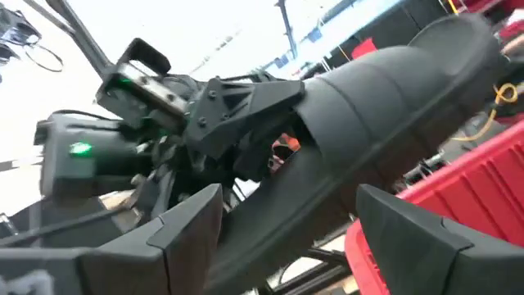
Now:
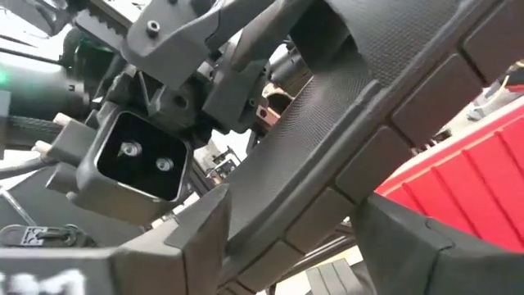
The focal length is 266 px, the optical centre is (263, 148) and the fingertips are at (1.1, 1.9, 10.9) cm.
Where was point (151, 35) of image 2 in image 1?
[201, 125]
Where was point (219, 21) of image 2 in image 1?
[246, 121]
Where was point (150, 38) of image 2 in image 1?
[200, 127]
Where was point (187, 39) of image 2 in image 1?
[226, 130]
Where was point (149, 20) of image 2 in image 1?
[200, 116]
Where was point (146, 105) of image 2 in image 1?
[192, 166]
